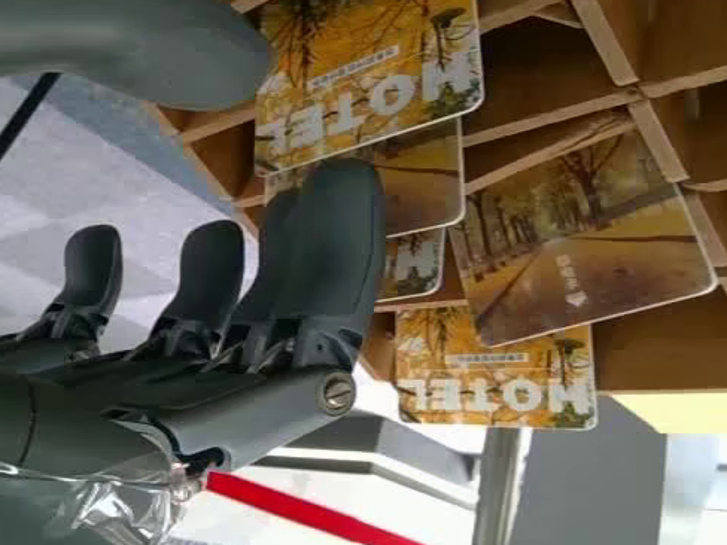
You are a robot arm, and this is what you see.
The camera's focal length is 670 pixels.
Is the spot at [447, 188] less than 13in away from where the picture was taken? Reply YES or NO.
YES
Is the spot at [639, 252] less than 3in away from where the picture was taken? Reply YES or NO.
NO
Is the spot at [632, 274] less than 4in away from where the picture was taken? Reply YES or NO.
NO
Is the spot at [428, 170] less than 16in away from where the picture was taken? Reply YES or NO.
YES
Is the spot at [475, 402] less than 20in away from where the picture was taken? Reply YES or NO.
YES
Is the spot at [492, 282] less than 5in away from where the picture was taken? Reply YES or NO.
NO
